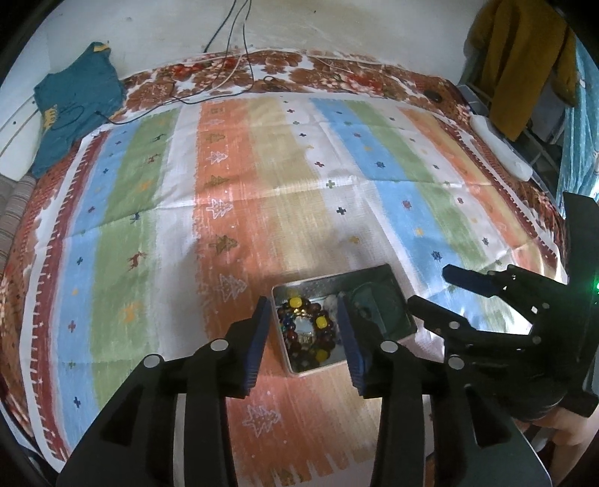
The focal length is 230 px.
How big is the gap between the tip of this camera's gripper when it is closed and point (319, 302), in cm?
15.7

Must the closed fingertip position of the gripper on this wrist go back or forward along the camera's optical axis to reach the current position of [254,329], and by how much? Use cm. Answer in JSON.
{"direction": "back", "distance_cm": 3.6}

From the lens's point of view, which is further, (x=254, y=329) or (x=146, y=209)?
(x=146, y=209)

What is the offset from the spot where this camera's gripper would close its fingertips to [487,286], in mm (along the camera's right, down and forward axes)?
(152, -3, 13)

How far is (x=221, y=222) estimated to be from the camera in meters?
0.326

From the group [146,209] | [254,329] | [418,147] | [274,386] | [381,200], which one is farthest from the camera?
[418,147]

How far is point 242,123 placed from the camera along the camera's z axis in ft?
1.535

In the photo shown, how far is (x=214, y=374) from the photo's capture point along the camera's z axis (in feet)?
0.211

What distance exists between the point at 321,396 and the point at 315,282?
132 mm

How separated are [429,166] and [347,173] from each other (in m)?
0.258

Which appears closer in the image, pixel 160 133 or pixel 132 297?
pixel 132 297

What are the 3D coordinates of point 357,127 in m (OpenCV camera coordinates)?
(0.141, -0.311, 0.531)

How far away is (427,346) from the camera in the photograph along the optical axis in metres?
0.257

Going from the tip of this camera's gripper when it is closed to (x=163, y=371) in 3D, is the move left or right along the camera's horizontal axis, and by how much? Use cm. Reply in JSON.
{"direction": "left", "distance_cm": 5.1}

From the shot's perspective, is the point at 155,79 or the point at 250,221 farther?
the point at 155,79

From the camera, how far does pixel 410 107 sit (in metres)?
0.707

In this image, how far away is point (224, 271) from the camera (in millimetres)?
285

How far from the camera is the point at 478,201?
471mm

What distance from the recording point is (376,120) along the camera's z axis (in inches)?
22.91

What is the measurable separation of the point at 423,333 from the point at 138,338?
1.214 ft

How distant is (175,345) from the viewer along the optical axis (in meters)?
0.219

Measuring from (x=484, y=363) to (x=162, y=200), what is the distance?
1.431ft

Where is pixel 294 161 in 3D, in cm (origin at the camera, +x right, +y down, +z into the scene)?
(-1.7, -16.2, 41.6)

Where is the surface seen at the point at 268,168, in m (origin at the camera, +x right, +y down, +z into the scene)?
(-0.064, -0.144, 0.400)

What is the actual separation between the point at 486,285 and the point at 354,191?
0.287m

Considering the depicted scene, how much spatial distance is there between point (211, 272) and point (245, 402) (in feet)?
0.542

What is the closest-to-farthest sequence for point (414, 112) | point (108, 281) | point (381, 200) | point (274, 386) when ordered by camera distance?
1. point (274, 386)
2. point (108, 281)
3. point (381, 200)
4. point (414, 112)
